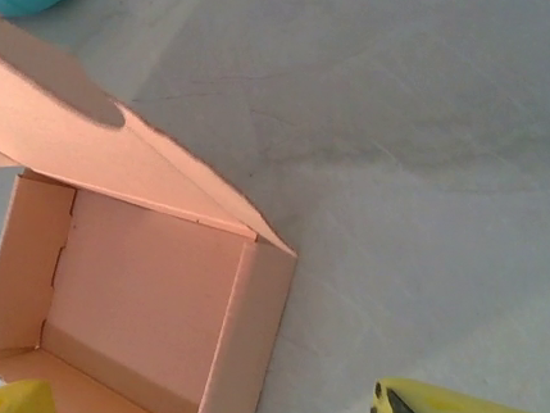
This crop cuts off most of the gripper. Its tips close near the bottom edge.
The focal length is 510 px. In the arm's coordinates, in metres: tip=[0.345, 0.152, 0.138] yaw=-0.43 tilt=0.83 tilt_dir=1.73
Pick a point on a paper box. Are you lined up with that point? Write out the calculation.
Paper box: at (139, 287)
Going straight down, the gripper lands at: (376, 357)
Offset right in the picture ≈ -0.121 m
Offset up in the picture ≈ 0.033 m
Picture right, in the arm's axes = (cos(yaw), sin(yaw)) = (cos(-0.43), sin(-0.43)) = (0.909, -0.417)
Picture up, in the arm's axes = (-sin(yaw), cos(yaw)) = (0.417, 0.909)
Move = offset right * picture right + offset up * picture up = -0.121 * (0.909, -0.417) + 0.033 * (0.417, 0.909) = (-0.096, 0.080) m
Target = tip + move = (0.345, 0.152) + (-0.096, 0.080) = (0.249, 0.232) m
Distance to move = sqrt((-0.096)^2 + 0.080^2) = 0.125 m
Lined up (within 0.02 m)? 0.125 >= 0.02, so no
